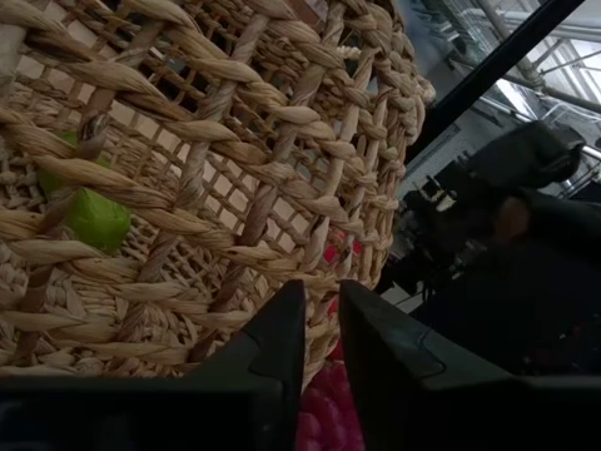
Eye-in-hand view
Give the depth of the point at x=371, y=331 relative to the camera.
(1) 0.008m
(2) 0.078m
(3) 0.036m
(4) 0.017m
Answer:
2
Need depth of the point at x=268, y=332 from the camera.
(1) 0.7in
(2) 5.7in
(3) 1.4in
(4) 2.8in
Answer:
4
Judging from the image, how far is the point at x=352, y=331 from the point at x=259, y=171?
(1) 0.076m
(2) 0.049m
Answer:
2
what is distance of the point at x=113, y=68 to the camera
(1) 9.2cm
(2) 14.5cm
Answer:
1
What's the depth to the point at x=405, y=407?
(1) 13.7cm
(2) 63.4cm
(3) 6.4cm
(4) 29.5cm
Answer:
3
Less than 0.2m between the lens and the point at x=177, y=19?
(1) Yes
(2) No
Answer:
1
